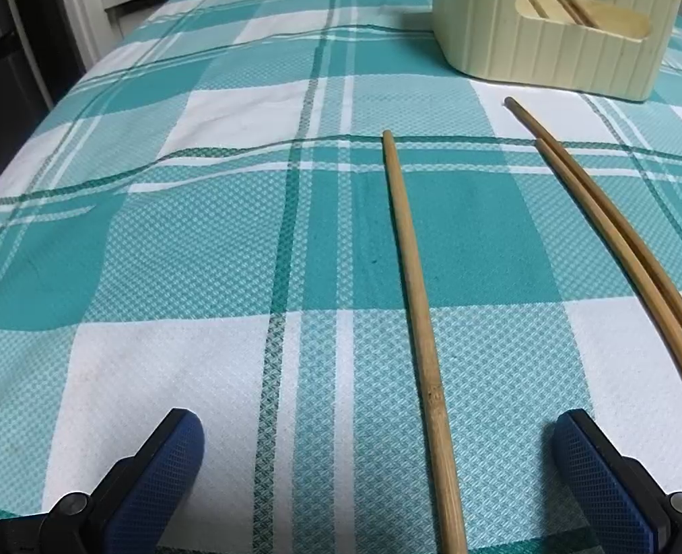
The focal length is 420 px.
[request] For this image, determine the depth of the lone chopstick. Measure in m. (Use "can't see it" if it's out of view.)
[reply] 0.119 m
[request] Please tell me the depth of the surface at (496, 41) as seen from the camera. Measure in m.
[reply] 0.207 m
[request] Quick one: depth of the surface at (631, 405)? Measure in m.
[reply] 0.101 m
